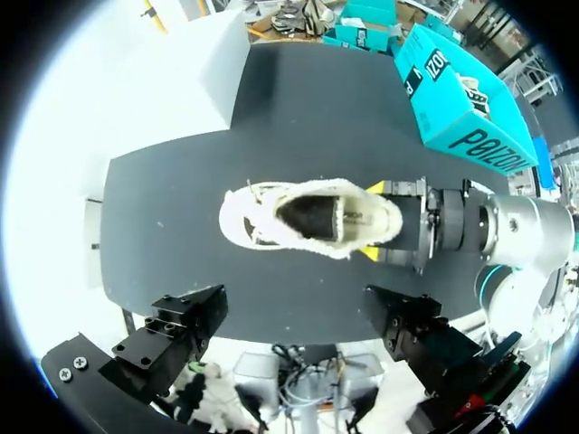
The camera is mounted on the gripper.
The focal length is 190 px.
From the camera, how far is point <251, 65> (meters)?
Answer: 0.328
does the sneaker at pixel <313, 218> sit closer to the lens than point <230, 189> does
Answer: yes
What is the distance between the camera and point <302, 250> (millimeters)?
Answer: 298
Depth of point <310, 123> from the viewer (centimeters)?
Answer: 31.5
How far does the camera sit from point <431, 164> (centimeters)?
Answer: 30.5
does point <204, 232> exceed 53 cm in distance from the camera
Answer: no
